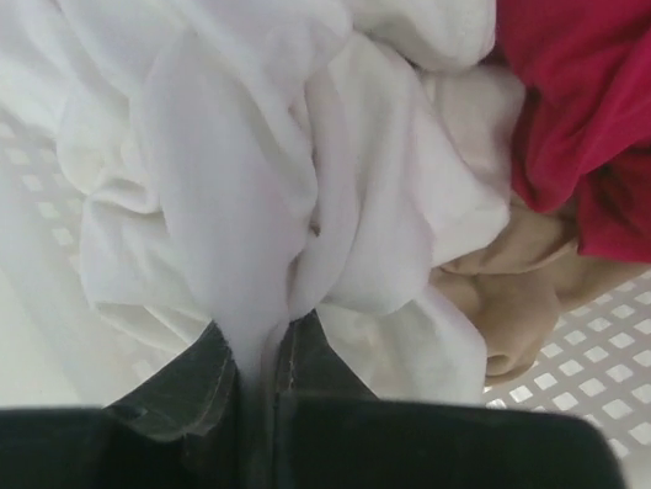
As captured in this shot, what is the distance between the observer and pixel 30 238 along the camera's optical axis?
6.20 inches

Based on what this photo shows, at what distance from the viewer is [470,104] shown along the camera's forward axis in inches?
7.38

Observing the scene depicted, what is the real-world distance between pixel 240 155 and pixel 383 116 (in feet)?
0.17

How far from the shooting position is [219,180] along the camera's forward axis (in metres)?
0.12

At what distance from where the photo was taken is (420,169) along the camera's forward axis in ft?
0.54

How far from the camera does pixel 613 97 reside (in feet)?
0.49

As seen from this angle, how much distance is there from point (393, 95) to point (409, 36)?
2.1 centimetres

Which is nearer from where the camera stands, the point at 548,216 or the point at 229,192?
the point at 229,192

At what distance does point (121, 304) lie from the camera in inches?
5.79

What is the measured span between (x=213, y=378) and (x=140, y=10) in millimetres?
107

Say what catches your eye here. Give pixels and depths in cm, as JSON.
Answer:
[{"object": "beige t-shirt", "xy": [517, 288], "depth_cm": 21.4}, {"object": "crumpled white t-shirt", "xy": [257, 142], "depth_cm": 12.8}]

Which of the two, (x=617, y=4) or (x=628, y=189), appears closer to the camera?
(x=617, y=4)

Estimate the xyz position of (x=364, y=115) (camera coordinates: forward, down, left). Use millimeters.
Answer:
(158, -38, -11)

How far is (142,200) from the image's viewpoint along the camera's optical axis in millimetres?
139

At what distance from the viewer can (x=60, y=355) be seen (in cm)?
15.6

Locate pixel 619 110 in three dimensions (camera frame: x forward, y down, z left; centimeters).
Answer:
(15.3, -3.7, -8.1)

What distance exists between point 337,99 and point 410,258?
0.05 metres
